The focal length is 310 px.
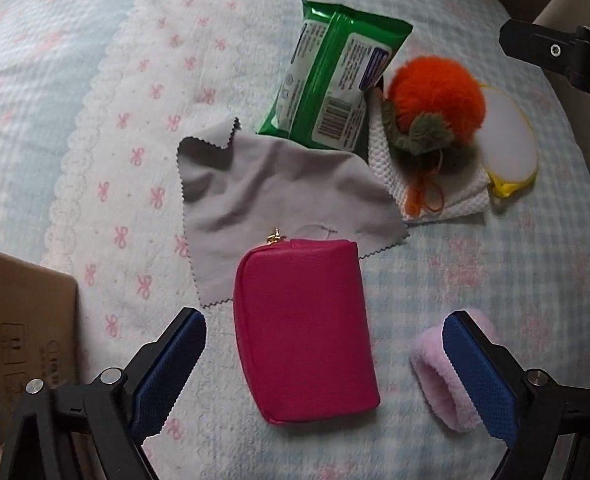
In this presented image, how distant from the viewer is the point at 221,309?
196mm

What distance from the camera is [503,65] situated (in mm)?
302

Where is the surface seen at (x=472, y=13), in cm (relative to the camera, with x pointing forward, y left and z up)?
(33.3, -26.9, 35.7)

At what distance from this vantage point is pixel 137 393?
2.59 inches

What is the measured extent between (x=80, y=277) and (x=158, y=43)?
229 mm

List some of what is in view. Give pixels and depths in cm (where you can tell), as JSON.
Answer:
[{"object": "magenta pouch", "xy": [303, 330], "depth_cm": 15.4}, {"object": "grey cloth", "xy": [275, 186], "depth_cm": 22.0}, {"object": "pink fuzzy band", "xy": [442, 388]}]

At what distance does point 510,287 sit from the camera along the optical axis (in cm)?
22.0

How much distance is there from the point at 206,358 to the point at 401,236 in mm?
161

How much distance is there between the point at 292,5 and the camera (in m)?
0.279

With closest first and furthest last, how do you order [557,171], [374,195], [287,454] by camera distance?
1. [287,454]
2. [374,195]
3. [557,171]

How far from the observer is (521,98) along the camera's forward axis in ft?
0.947

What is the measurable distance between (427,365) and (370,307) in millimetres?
56

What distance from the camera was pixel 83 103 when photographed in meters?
0.222

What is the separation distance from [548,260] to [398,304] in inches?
7.00

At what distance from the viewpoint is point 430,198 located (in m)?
0.226

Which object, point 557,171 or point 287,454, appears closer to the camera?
point 287,454

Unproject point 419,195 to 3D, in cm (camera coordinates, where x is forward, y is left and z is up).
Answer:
(22.6, -9.6, 3.4)

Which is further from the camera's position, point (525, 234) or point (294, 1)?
point (294, 1)
